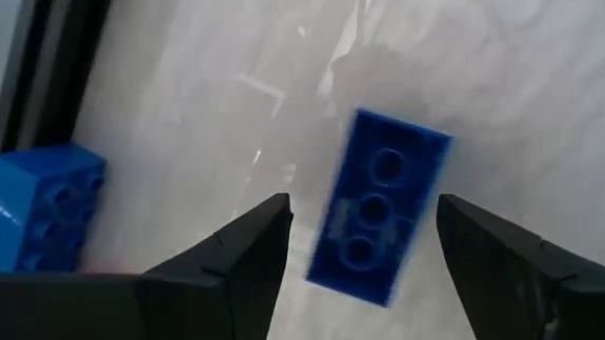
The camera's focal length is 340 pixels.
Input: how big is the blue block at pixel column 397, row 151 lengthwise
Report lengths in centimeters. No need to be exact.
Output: Maybe 6 centimeters.
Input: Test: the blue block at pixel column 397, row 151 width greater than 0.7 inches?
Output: yes
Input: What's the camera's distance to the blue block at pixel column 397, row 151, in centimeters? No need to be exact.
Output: About 11 centimeters.
